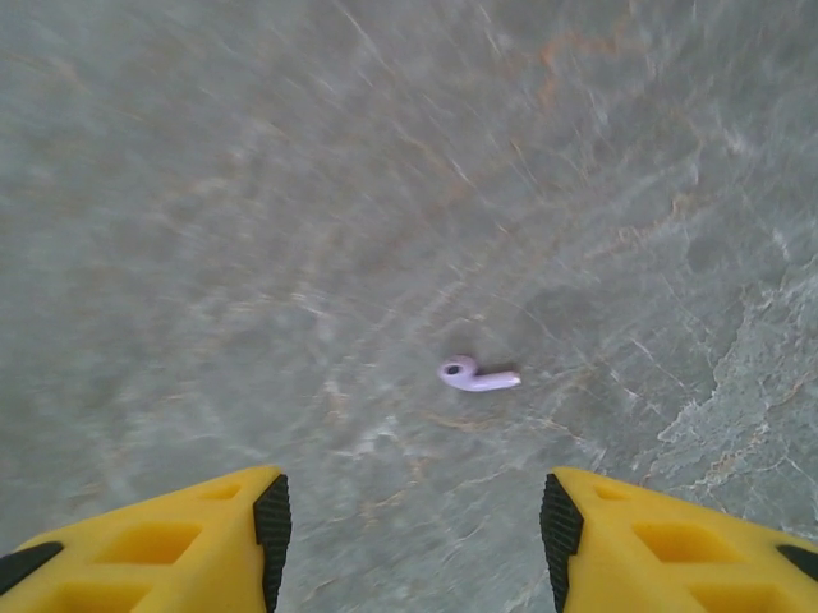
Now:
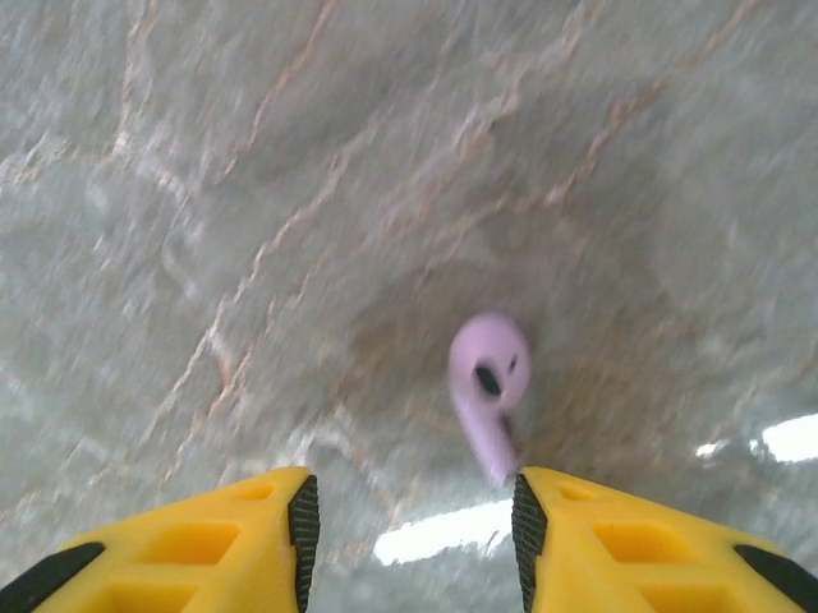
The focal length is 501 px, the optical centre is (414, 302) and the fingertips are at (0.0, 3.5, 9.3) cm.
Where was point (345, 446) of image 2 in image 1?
[392, 434]
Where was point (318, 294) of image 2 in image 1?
[383, 360]
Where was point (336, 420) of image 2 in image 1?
[387, 422]
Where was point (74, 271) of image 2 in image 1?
[262, 355]
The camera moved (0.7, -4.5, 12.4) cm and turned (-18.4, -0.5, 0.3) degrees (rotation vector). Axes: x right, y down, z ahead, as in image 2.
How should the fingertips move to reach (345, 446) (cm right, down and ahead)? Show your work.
Match in image 1: (392, 434)
Lens distortion: small
Corrected for the turn = (392, 434) rotated by (18.4, 0.5, -0.3) degrees = (397, 270)
Disparity in y = 270 - 446 = -176 px
Pixels from centre = 270 - 302 = -32 px
Depth = (focal length * move down - pixels from centre * move ahead) / disparity = (501 * (-4.5) - (-32) * 12.4) / (-176) = (-2254.5 - (-396.8)) / (-176) = -1857.7 / (-176) = 10.6 cm
Right of the camera = (x - centre x) * depth / focal length = (345 - 414) * 10.6 / 501 = -1.5 cm
Down from the camera = (y - centre y) * depth / focal length = (446 - 302) * 10.6 / 501 = 3.0 cm
From the fingertips = (right, down, depth) - fingertips = (-1.5, 3.0, 10.6) - (0.0, 3.5, 9.3) = (-1.5, -0.5, 1.3) cm
Would the fingertips close on that exact spot? maybe
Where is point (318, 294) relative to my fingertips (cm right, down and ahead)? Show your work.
Match in image 1: (383, 360)
Lens distortion: small
Corrected for the turn = (383, 360) rotated by (18.4, 0.5, -0.3) degrees = (387, 198)
Disparity in y = 198 - 294 = -96 px
Pixels from centre = 198 - 302 = -104 px
Depth = (focal length * move down - pixels from centre * move ahead) / disparity = (501 * (-4.5) - (-104) * 12.4) / (-96) = (-2254.5 - (-1289.6)) / (-96) = -964.9 / (-96) = 10.1 cm
Right of the camera = (x - centre x) * depth / focal length = (318 - 414) * 10.1 / 501 = -1.9 cm
Down from the camera = (y - centre y) * depth / focal length = (294 - 302) * 10.1 / 501 = -0.2 cm
From the fingertips = (right, down, depth) - fingertips = (-1.9, -0.2, 10.1) - (0.0, 3.5, 9.3) = (-1.9, -3.7, 0.8) cm
Would the fingertips close on that exact spot? no
